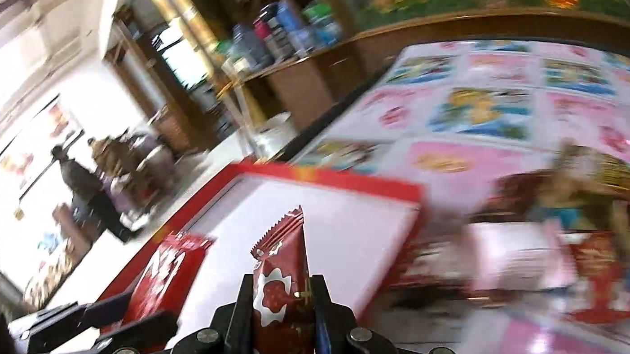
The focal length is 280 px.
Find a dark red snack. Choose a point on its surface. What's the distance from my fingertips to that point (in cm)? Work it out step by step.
Where the fingertips would meet: at (283, 288), depth ≈ 12.9 cm
Dark red snack: at (285, 319), depth ≈ 8.9 cm
Forward = object depth − fingertip depth = 8.9 − 12.9 = -4.0 cm
Right of the fingertips ≈ 0.0 cm
Down from the fingertips ≈ 0.0 cm
Distance = √(forward² + right² + down²) = √((-4.0)² + 0.0² + 0.0²) = 4.0 cm
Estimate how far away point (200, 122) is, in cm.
355.1
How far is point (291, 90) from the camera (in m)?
1.569
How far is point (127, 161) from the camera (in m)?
2.681
